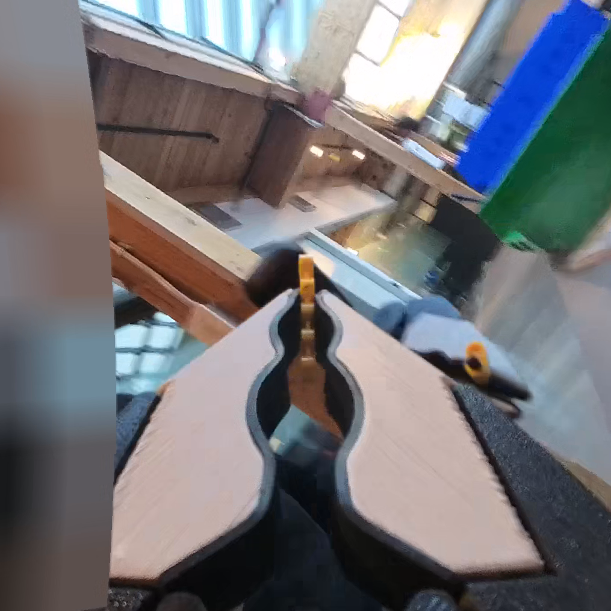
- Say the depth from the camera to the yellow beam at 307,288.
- 5.5 inches.
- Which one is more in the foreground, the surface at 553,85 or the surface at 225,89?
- The surface at 553,85.
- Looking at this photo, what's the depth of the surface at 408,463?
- 3.1 inches.
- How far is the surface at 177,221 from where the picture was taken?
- 43.5 inches.
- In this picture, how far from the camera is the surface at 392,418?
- 3.4 inches.
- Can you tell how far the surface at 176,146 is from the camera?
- 172.1 inches.
